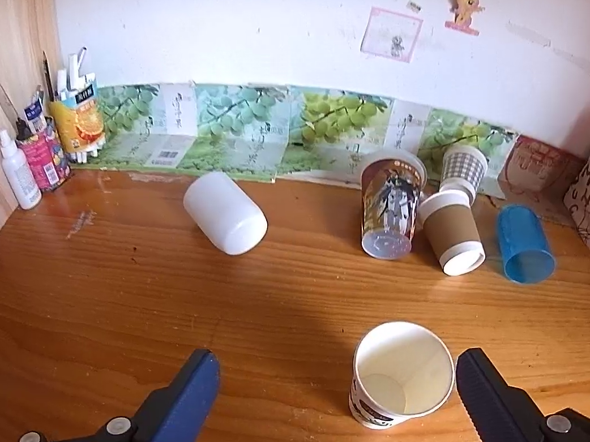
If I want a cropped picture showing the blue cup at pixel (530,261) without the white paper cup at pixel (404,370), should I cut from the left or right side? Left.
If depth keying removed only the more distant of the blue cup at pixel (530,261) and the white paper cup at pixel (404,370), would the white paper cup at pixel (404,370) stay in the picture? Yes.
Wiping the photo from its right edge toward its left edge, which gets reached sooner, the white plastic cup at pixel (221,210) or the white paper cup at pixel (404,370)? The white paper cup.
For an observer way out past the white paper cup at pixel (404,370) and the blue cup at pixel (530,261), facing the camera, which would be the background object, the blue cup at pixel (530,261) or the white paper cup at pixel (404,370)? The white paper cup.
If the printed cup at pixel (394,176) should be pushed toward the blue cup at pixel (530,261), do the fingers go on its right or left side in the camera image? Left.
